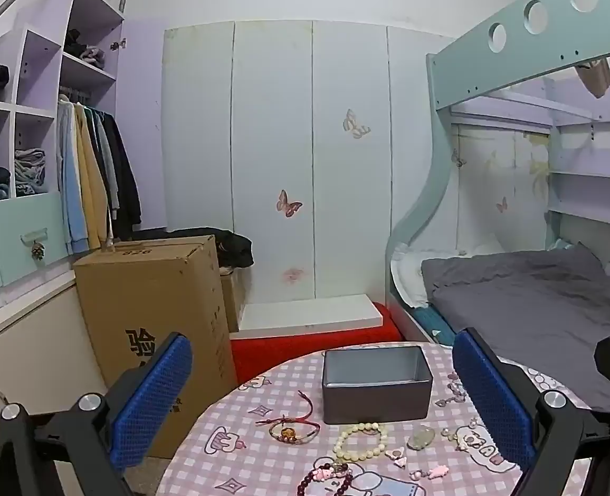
depth reading for point <552, 18> - 1.8 feet
closer: point <433, 37> or point <460, 459> - point <460, 459>
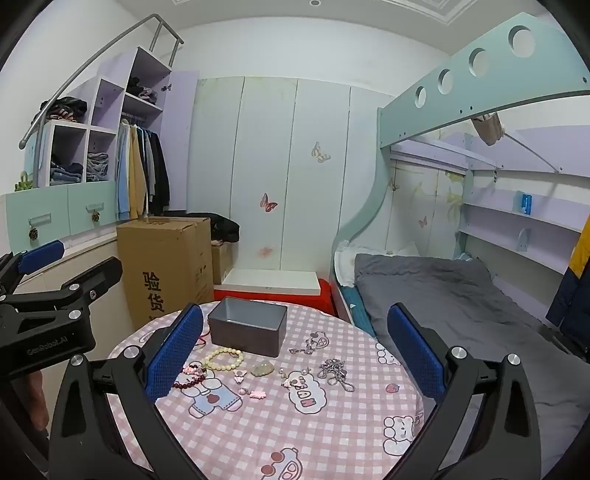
depth reading for point <324, 346> - 1.4 feet
closer: point <258, 49> or point <352, 396> - point <352, 396>
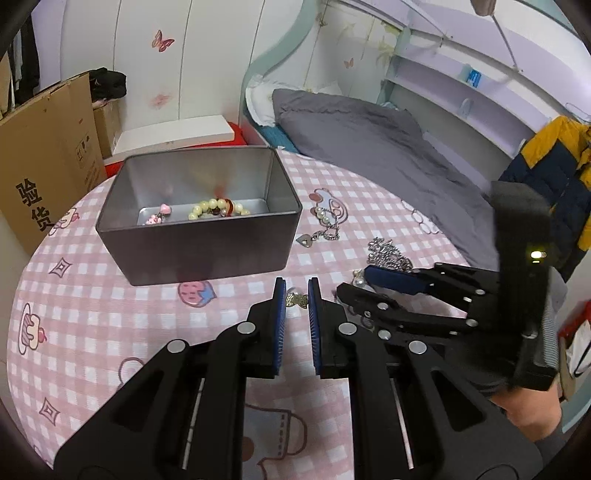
depth reading for point <360, 66> - 4.4 feet
closer: point <300, 304> or point <228, 133> - point <300, 304>
